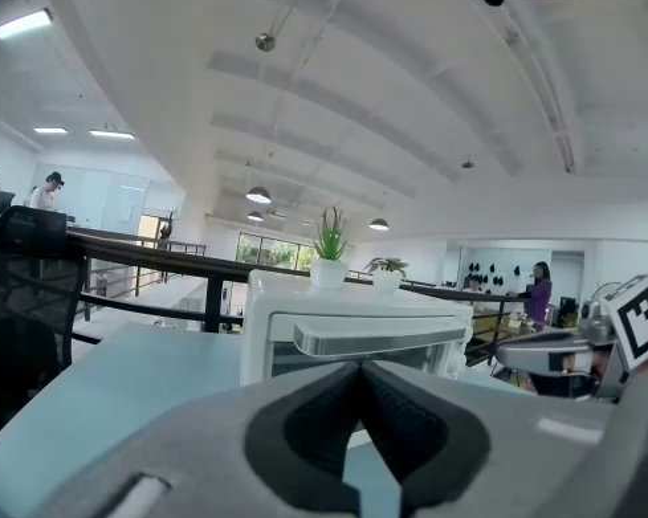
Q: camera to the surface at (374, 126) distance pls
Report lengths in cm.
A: 313.0 centimetres
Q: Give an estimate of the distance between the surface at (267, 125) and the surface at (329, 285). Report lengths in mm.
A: 4367 millimetres
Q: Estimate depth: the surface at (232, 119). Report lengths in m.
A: 3.382 metres
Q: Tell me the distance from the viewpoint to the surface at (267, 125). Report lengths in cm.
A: 356.6 centimetres
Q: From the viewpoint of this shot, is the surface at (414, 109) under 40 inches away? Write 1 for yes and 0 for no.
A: 0
